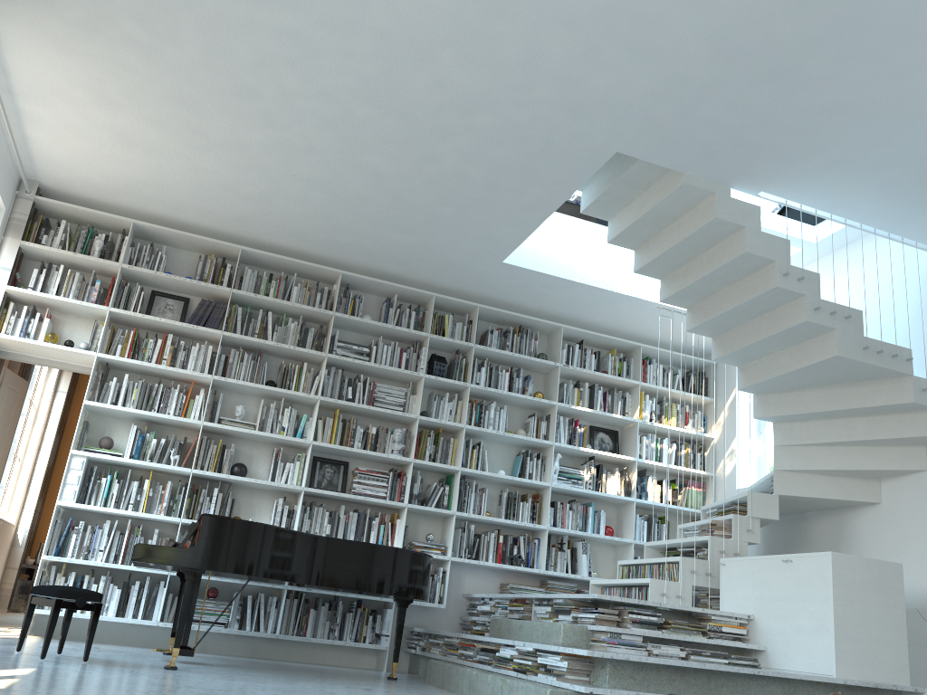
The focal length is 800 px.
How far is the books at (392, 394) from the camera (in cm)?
688.3
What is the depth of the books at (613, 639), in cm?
466.8
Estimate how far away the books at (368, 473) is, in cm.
663.9
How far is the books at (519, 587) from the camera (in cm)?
684.1
